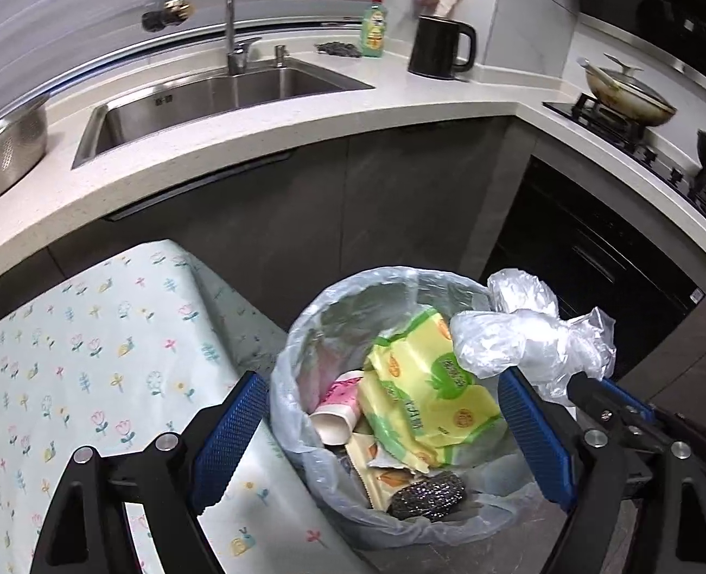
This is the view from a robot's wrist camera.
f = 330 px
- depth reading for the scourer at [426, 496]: 26 cm
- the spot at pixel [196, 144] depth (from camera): 38 cm
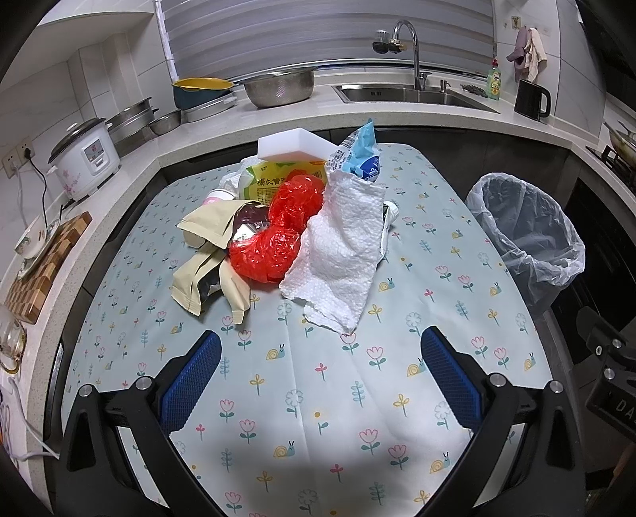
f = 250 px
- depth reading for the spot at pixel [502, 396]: 5 cm
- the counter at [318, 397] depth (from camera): 20 cm
